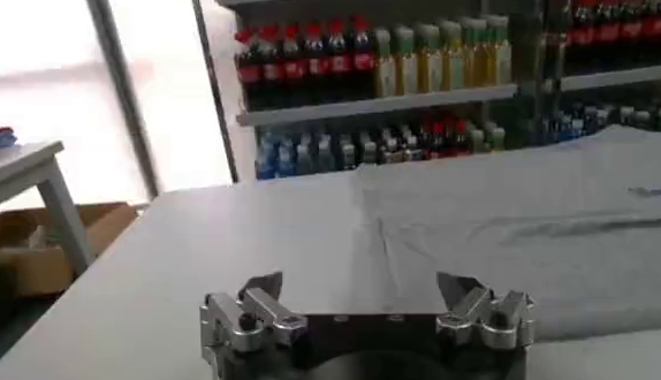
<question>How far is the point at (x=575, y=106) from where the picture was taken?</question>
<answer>1326 millimetres</answer>
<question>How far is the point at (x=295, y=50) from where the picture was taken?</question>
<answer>1150 millimetres</answer>
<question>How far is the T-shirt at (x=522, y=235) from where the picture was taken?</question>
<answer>313 millimetres</answer>
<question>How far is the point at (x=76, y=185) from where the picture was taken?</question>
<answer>2033 millimetres</answer>
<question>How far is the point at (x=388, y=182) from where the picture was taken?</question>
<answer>442 millimetres</answer>
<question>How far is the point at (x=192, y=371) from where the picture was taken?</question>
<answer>224 millimetres</answer>
